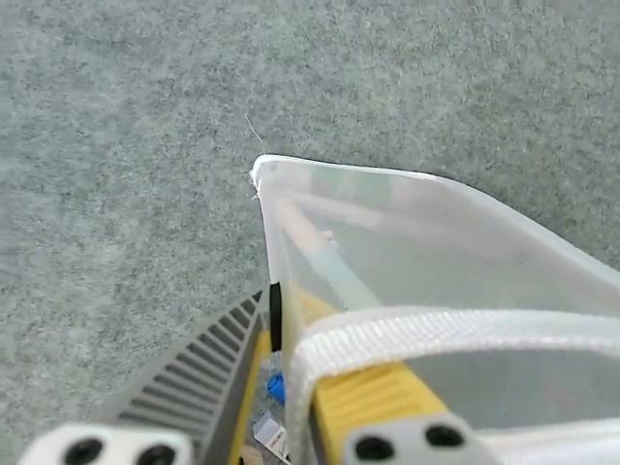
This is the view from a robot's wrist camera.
Query: The point at x=326, y=203 and the point at x=587, y=36: which one is nearer to the camera?
Result: the point at x=326, y=203
Query: Camera distance of the point at x=564, y=204?
Result: 316 mm
Query: Could you work out the distance between the point at x=172, y=99 and the point at x=564, y=204?
Result: 276 mm
Query: What's the distance to the point at x=171, y=373 from the camera position?
Result: 88 mm
